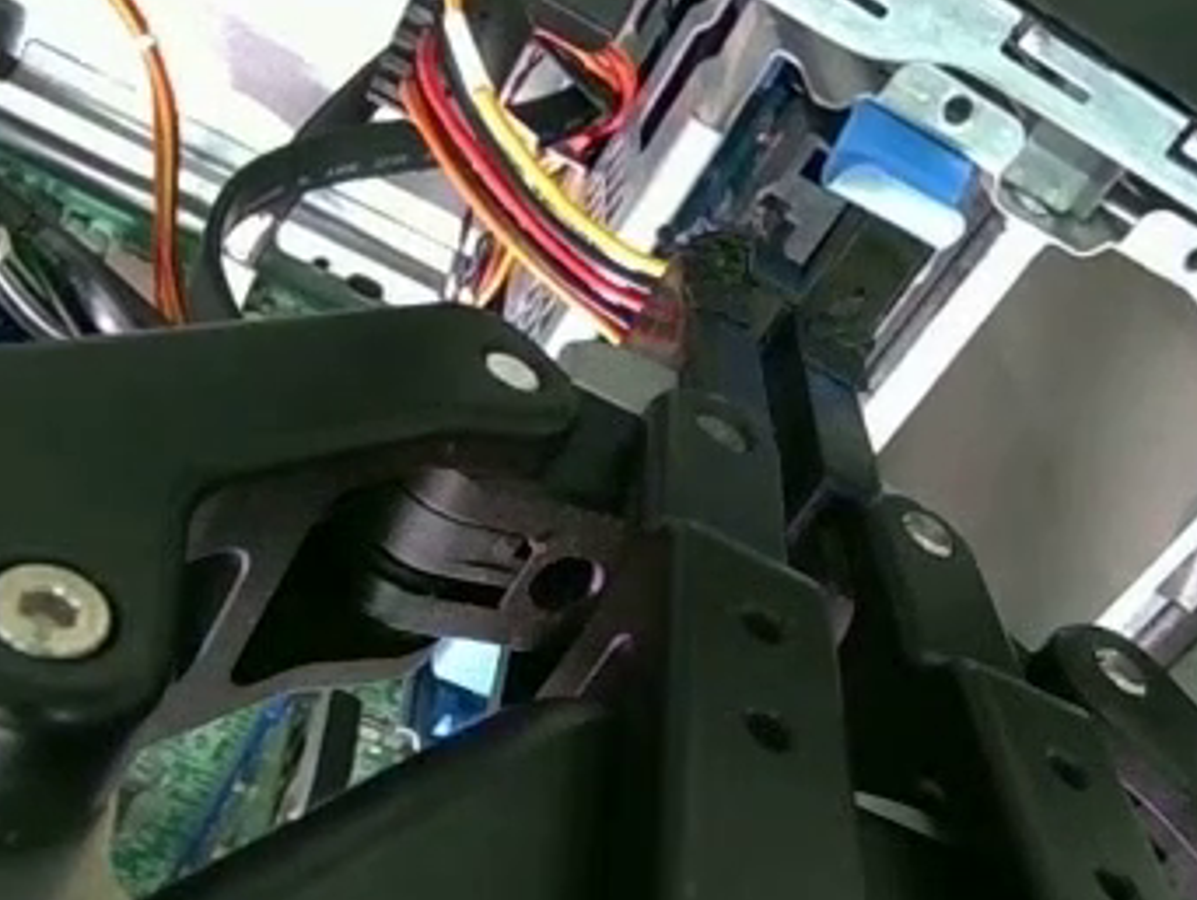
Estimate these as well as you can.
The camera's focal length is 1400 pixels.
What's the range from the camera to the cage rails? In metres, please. 0.143 m
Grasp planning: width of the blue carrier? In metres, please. 0.011 m
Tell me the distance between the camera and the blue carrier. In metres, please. 0.155 m
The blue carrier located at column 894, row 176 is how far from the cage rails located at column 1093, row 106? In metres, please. 0.023 m
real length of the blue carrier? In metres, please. 0.018 m
